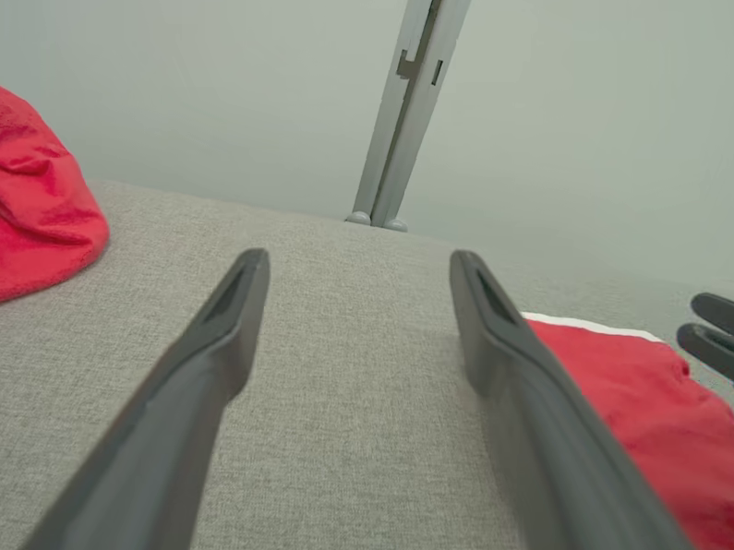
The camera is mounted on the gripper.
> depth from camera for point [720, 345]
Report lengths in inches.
Depth: 6.6 in.
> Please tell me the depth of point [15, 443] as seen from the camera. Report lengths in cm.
The depth is 18.5 cm.
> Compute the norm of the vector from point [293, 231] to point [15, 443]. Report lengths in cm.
About 24.6 cm, straight-line.
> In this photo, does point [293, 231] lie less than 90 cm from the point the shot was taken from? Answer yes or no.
yes
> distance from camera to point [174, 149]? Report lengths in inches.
Estimated at 25.2 in.
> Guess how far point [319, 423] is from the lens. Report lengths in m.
Looks like 0.234 m.
